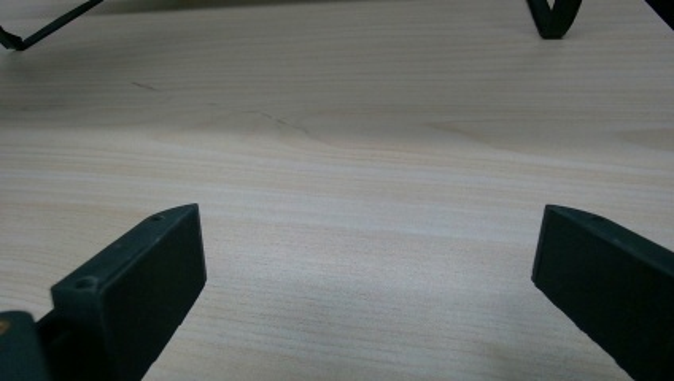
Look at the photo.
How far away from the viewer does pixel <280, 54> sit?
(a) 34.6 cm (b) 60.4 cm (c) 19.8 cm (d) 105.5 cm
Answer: (a) 34.6 cm
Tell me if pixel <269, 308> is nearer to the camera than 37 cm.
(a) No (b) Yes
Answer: (b) Yes
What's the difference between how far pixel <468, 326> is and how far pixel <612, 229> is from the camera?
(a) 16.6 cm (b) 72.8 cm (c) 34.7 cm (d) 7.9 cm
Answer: (d) 7.9 cm
